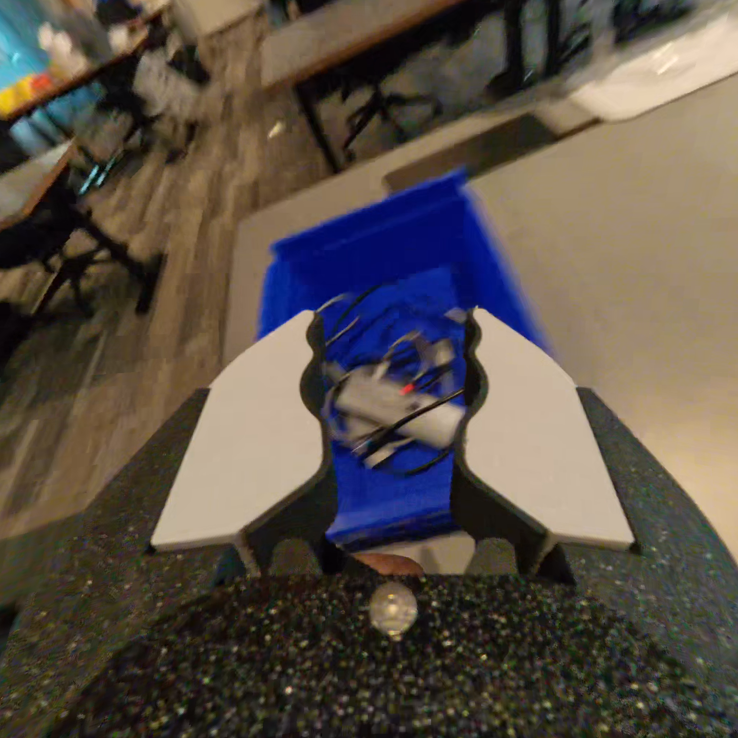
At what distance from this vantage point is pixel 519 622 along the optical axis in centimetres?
4.9

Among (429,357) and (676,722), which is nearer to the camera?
(676,722)

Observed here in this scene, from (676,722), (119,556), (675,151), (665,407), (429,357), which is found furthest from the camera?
(675,151)

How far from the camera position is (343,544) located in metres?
0.314

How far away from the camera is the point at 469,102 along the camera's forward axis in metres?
2.227

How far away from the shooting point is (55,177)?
188.2 cm

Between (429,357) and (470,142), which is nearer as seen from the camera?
(429,357)

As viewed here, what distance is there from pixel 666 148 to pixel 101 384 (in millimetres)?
2348

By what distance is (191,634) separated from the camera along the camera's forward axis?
0.167 ft

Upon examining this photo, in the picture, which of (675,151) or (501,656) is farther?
(675,151)

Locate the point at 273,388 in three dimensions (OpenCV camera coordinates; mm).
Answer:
(-22, 4, 95)

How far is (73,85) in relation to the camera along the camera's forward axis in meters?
3.171

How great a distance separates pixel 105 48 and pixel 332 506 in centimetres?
428.8

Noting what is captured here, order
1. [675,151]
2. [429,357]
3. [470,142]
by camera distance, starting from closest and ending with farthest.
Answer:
[429,357] < [675,151] < [470,142]

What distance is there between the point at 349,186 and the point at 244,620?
2.199 ft

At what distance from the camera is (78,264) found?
252.7 centimetres

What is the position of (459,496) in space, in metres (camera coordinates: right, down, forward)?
(0.018, 0.025, 0.077)

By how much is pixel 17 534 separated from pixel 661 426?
2.187 metres

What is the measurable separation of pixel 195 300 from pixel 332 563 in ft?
6.938

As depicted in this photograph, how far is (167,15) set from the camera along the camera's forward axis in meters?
4.510

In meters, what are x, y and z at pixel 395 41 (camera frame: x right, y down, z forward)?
(0.117, -1.369, 1.523)

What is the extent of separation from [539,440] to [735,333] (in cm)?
33.6

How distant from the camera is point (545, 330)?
1.163 ft
